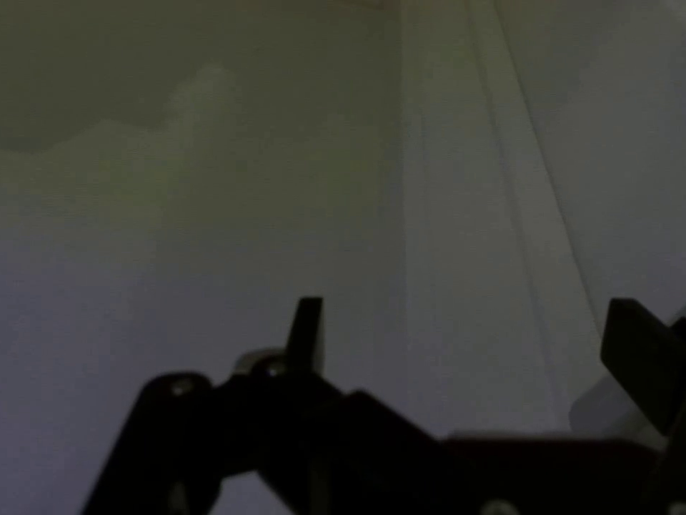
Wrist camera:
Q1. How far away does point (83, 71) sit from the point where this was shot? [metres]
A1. roughly 0.576 m

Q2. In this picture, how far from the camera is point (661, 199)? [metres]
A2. roughly 0.257 m

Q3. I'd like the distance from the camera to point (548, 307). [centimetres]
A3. roughly 28.8 cm

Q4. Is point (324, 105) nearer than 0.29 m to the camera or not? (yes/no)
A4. no

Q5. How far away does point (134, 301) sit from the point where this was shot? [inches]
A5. roughly 15.3 in

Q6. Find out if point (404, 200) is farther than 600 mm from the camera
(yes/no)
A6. no

